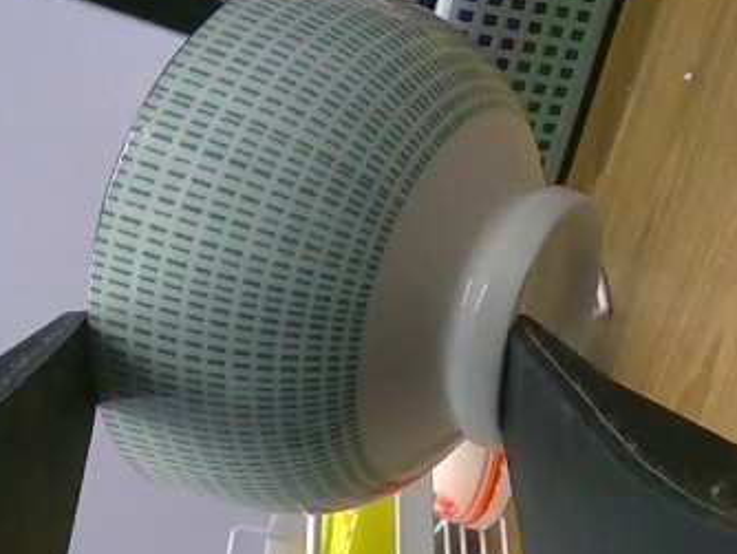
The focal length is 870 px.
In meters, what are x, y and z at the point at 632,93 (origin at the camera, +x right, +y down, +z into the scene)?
(0.133, -0.093, 0.437)

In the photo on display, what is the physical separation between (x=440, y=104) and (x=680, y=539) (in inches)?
3.40

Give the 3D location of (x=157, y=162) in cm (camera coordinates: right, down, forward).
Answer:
(-3.2, -1.8, 13.0)

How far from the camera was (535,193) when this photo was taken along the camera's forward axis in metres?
0.15

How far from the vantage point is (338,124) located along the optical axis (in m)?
0.13

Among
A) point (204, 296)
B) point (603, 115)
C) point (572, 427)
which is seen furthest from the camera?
point (603, 115)

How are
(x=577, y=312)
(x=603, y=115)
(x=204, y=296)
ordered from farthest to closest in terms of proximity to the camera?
(x=603, y=115) > (x=577, y=312) > (x=204, y=296)

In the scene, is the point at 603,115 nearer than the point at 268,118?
No

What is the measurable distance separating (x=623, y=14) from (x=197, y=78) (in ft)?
1.26

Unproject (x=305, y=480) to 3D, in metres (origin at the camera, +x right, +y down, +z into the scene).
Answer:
(-0.010, 0.033, 0.143)

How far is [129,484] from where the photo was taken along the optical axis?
0.85 m

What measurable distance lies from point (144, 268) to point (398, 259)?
0.127 feet

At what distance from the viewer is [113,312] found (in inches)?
5.27

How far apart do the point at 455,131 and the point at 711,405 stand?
0.781ft

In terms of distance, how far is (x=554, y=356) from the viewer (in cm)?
12.0

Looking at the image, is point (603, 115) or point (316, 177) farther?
point (603, 115)

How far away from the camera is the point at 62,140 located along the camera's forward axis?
27.32 inches

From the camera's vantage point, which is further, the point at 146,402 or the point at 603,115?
the point at 603,115

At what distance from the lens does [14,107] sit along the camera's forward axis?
677 millimetres

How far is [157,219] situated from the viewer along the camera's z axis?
0.425 ft

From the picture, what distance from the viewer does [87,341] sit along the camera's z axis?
137mm

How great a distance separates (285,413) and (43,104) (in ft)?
2.04

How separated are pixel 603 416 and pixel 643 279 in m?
0.32
